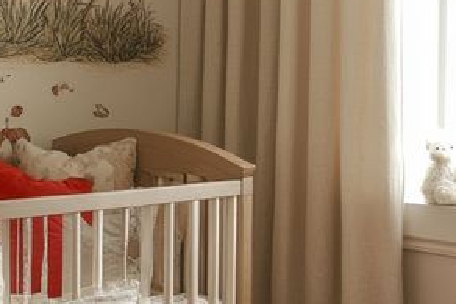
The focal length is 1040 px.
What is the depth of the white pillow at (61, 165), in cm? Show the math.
Edges: (16, 162), (136, 161)
True span ≈ 33.1 cm
Span in the image = √((136 - 16)² + (162 - 161)²) = 120 px
Distance = focal length · true span / span in the image = 1040 · 33.1 / 120 = 286.9 cm
